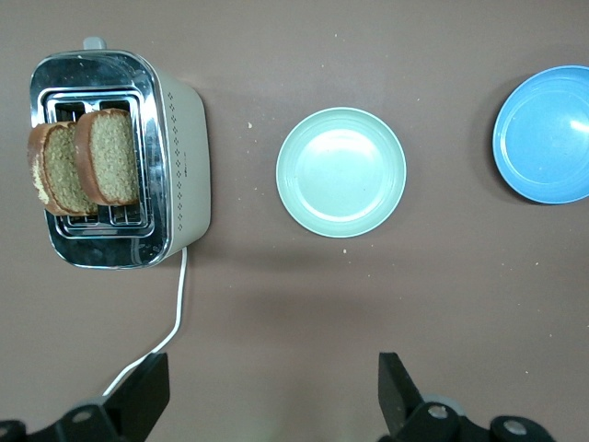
Query: Which side of centre, left or right, is the only one the toaster is absent from?
Result: right
Query: If you covered the left half of this photo with your hand, would most of the toaster still be visible?
Result: no
